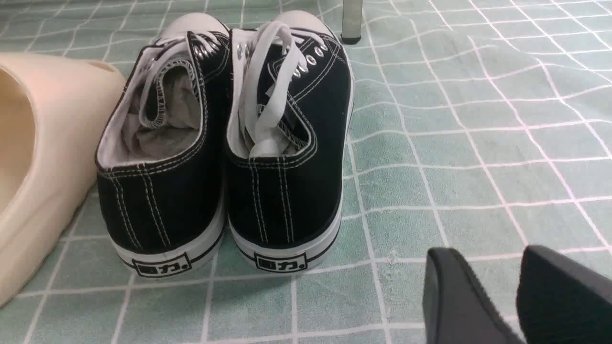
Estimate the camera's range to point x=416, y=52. ~39.2 cm
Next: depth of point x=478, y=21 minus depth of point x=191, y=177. ~16.2 cm
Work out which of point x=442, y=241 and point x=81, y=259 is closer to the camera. point x=442, y=241
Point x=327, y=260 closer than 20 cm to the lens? no
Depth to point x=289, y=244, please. ~24.5 cm
